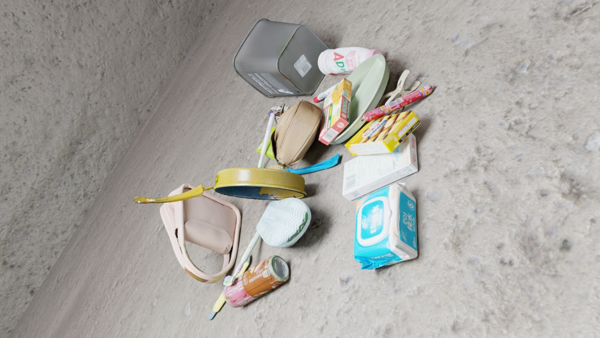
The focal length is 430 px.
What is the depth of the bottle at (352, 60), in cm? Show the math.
Opposite edges: (317, 60), (382, 53)
Physical size: about 16.4 cm
Size in pixels = sqrt((382 - 317)^2 + (60 - 53)^2) = 65 px
Distance from the camera = focal length * physical size / size in pixels = 430 * 16.4 / 65 = 108.5 cm
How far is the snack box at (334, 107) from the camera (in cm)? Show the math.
Opposite edges: (341, 80), (331, 142)
Physical size: about 13.8 cm
Size in pixels = sqrt((341 - 331)^2 + (142 - 80)^2) = 63 px
Distance from the camera = focal length * physical size / size in pixels = 430 * 13.8 / 63 = 94.2 cm
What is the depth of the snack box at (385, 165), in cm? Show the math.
Opposite edges: (342, 185), (417, 152)
Physical size: about 15.4 cm
Size in pixels = sqrt((417 - 342)^2 + (185 - 152)^2) = 82 px
Distance from the camera = focal length * physical size / size in pixels = 430 * 15.4 / 82 = 80.8 cm
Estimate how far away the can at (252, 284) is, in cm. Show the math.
Opposite edges: (225, 300), (287, 263)
Physical size: about 14.7 cm
Size in pixels = sqrt((287 - 225)^2 + (300 - 263)^2) = 72 px
Distance from the camera = focal length * physical size / size in pixels = 430 * 14.7 / 72 = 87.8 cm
